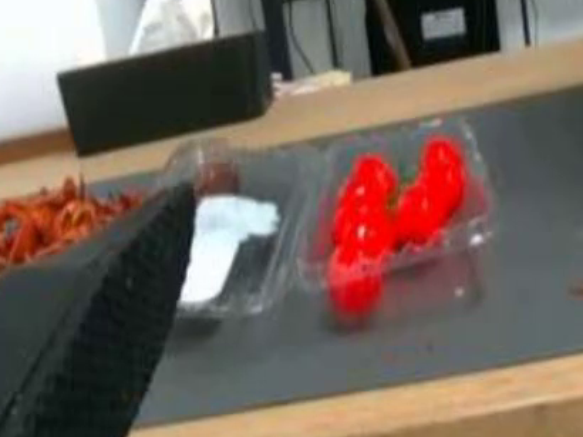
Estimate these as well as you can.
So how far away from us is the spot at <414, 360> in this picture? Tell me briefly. Depth: 13.6 inches.
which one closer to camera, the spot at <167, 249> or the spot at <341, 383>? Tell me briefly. Going with the spot at <167, 249>.
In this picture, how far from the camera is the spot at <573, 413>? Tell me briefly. Looks like 11.7 inches.
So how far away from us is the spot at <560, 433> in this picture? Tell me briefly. About 11.9 inches from the camera.
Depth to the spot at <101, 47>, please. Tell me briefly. Roughly 37.7 inches.
